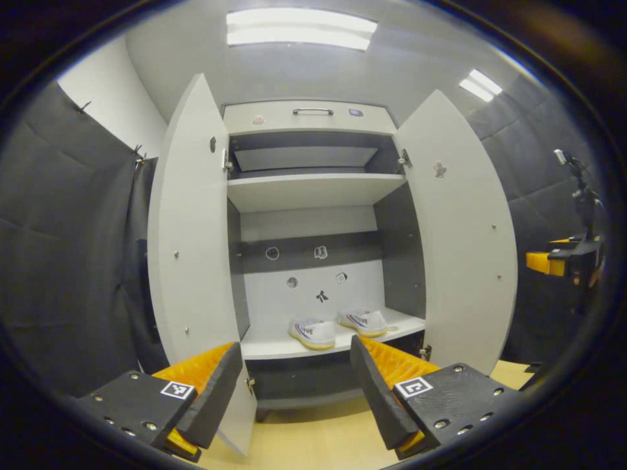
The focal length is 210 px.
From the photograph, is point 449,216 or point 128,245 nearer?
point 449,216

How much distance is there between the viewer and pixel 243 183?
0.48m

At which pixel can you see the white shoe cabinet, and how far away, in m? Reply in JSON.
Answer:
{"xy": [309, 121], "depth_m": 0.513}

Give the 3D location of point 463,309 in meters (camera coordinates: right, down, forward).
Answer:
(0.320, 0.172, 0.330)

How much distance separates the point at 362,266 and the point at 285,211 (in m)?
0.36

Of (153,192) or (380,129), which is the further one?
(380,129)

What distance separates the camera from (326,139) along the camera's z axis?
572 millimetres

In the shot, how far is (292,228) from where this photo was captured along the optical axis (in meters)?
0.72

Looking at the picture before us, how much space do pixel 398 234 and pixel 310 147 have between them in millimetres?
415

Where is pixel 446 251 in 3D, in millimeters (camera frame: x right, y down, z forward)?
(301, 41, 402)

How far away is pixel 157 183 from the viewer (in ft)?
0.56

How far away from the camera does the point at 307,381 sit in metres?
0.48

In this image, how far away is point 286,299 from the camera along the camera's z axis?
678 millimetres

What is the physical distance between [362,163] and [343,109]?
0.27 m

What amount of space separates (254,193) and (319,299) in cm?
45.5

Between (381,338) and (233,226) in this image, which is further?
(233,226)

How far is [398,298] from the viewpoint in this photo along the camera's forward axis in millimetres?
618

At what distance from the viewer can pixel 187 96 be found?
20.1 centimetres
